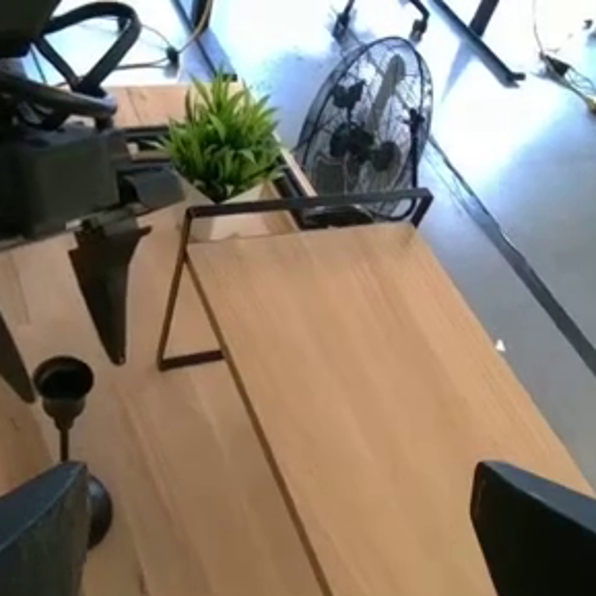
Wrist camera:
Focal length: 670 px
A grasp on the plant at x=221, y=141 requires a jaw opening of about 3.8 inches.
